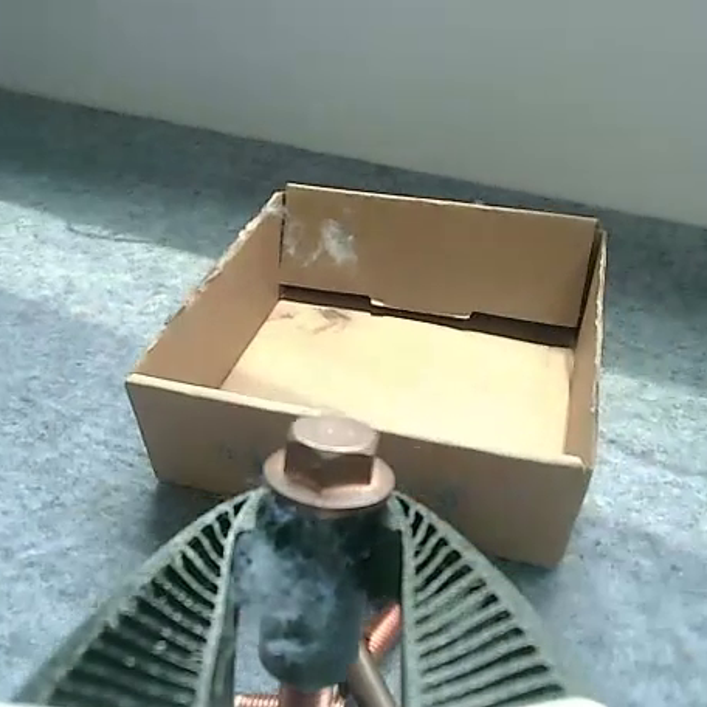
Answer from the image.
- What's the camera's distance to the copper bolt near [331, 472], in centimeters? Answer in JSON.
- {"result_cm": 10.4}
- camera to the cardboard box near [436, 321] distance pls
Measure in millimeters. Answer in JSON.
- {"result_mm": 340}
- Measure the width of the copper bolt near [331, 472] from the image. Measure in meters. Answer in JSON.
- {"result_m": 0.018}
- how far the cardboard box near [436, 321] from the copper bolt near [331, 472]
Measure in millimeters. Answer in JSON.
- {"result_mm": 243}
